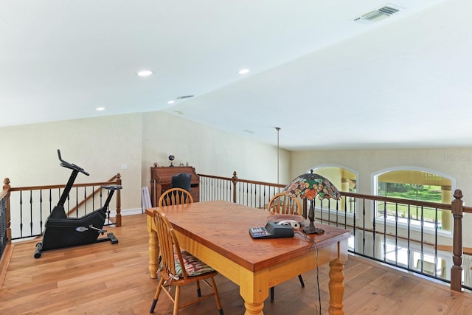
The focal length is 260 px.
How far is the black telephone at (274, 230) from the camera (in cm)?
183.5
